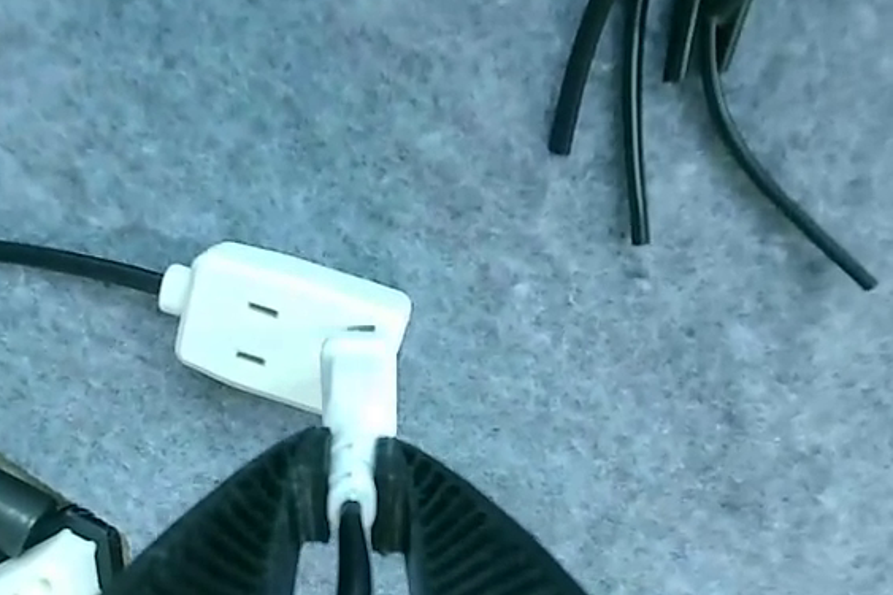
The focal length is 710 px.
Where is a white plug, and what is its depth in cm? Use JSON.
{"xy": [260, 310], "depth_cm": 15.7}
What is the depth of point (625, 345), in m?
0.173
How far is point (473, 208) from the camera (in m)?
0.165
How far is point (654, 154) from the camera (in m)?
0.159
